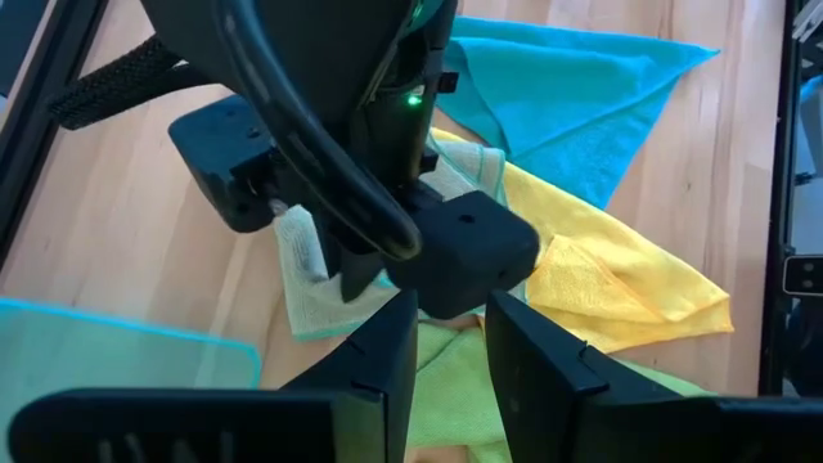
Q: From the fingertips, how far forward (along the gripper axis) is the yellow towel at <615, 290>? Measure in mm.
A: Around 259 mm forward.
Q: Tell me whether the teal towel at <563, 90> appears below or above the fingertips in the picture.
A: The teal towel at <563, 90> appears above the fingertips in the picture.
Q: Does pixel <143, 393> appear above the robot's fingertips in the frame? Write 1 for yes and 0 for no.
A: 0.
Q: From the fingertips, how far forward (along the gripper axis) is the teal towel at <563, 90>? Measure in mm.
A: Around 353 mm forward.
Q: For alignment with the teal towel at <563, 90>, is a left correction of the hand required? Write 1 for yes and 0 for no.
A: 0
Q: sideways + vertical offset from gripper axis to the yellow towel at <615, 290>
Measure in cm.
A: Shift 18.0 cm to the right and 12.8 cm down.
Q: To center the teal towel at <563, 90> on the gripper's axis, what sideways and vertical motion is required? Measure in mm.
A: To center the teal towel at <563, 90> on the tool axis, the gripper moves 140 mm to the right and 50 mm up.
